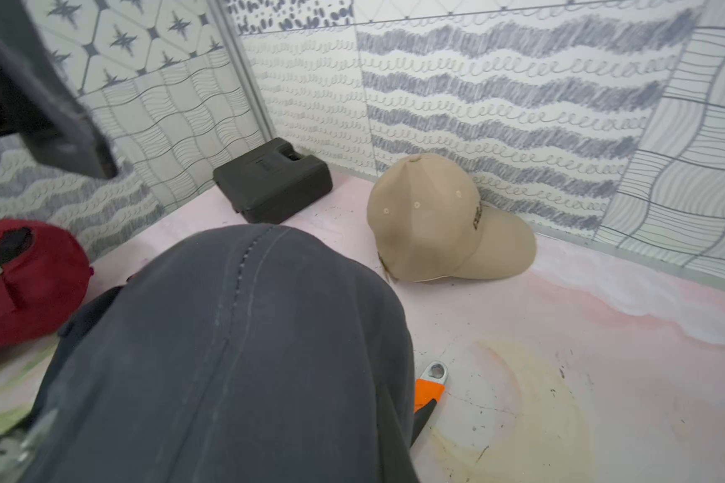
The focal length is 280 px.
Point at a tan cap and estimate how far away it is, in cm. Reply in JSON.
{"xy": [439, 235], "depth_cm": 36.1}
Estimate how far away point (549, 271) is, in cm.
38.0
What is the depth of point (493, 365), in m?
0.31
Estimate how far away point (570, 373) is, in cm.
29.2
